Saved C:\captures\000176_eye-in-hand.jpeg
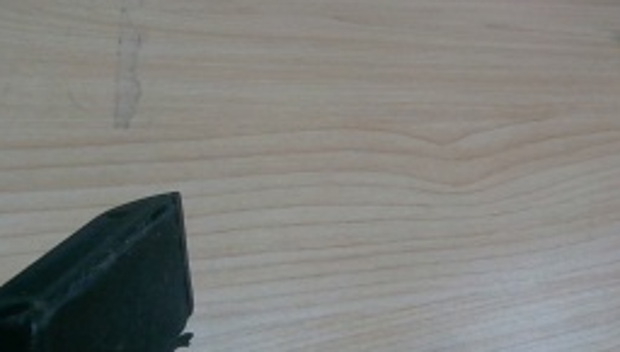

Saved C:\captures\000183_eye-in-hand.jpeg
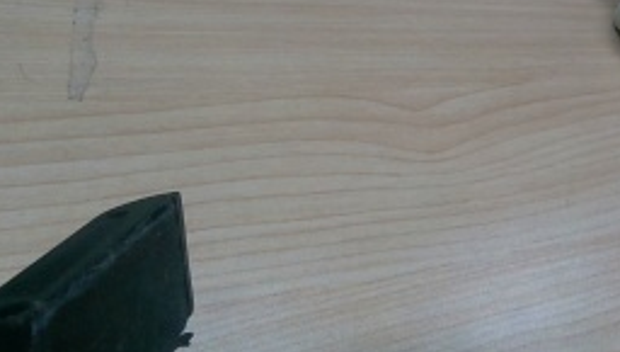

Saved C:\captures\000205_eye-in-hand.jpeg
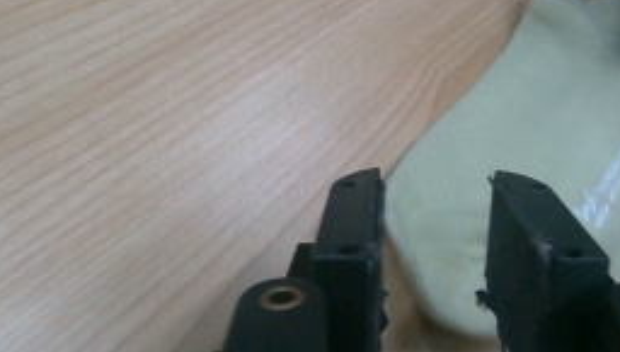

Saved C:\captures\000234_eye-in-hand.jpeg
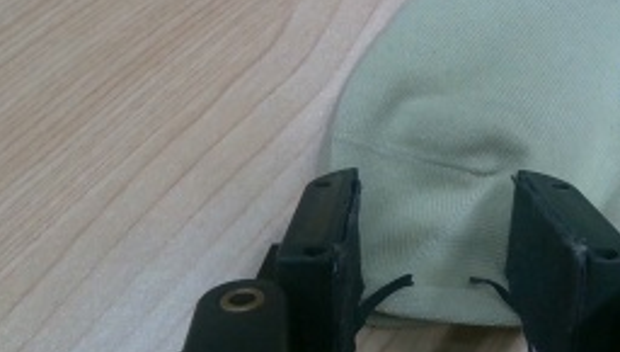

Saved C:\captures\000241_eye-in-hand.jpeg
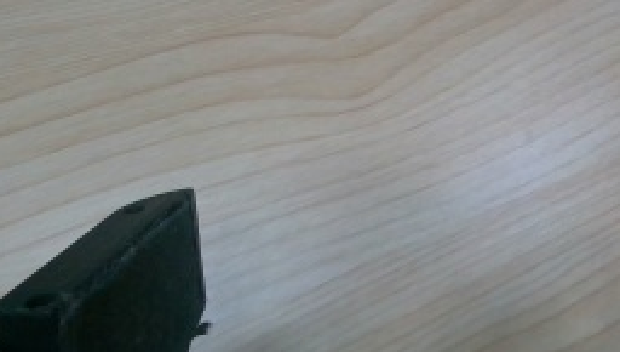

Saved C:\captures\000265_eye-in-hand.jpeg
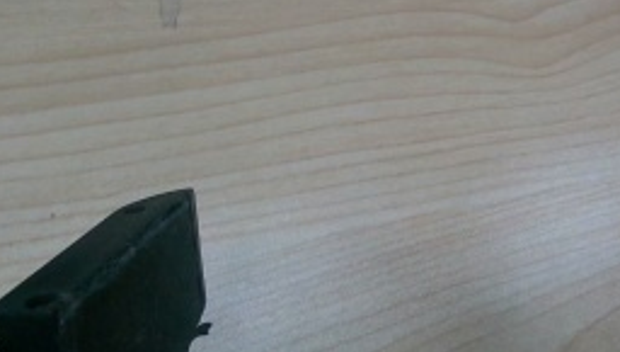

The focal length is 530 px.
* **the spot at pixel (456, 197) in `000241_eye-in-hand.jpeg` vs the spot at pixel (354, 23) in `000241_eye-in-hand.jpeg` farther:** the spot at pixel (354, 23) in `000241_eye-in-hand.jpeg`
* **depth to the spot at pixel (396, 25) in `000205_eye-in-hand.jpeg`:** 7.9 inches
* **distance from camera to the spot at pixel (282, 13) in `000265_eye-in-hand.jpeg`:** 7.5 inches
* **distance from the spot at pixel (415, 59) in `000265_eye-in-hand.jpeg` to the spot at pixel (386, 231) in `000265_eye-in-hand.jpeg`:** 2.7 inches
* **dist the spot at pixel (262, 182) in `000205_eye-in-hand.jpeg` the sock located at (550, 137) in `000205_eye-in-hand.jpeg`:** 4.0 inches
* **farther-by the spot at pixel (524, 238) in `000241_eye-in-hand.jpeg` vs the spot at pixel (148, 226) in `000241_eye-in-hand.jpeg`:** 1.7 inches
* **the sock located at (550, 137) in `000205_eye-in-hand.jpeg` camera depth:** 6.9 inches
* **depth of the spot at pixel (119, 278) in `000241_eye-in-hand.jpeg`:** 2.8 inches
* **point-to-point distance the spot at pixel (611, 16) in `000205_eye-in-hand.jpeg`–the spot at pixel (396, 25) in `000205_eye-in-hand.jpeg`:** 3.9 inches
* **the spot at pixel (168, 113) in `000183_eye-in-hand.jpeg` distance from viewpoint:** 7.6 inches
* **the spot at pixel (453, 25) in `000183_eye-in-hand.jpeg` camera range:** 10.3 inches
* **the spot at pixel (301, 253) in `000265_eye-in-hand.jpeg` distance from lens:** 5.2 inches
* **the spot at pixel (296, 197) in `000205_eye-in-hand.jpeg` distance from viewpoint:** 6.0 inches
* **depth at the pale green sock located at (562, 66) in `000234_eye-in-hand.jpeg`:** 4.3 inches
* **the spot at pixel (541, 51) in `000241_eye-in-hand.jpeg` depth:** 6.3 inches
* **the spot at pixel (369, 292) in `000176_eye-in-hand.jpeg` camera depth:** 6.0 inches
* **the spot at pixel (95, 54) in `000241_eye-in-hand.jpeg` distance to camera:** 6.5 inches
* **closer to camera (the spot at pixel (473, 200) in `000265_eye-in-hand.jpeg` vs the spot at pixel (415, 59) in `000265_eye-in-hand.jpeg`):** the spot at pixel (473, 200) in `000265_eye-in-hand.jpeg`
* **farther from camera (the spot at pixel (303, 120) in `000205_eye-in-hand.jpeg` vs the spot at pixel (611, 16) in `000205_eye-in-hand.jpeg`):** the spot at pixel (611, 16) in `000205_eye-in-hand.jpeg`
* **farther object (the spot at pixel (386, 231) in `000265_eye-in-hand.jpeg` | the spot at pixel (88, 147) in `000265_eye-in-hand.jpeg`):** the spot at pixel (88, 147) in `000265_eye-in-hand.jpeg`
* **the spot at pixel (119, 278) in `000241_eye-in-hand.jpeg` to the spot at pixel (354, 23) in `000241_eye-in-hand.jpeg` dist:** 4.8 inches
